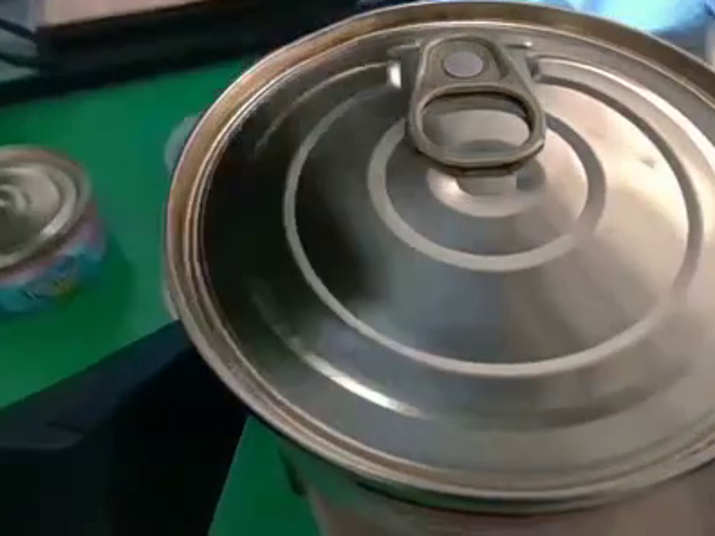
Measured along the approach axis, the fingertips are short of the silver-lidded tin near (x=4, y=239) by 6.2 inches.
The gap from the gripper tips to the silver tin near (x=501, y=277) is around 1.3 inches.
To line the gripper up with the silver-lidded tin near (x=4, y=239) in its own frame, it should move 8.4 inches left and 2.1 inches down.
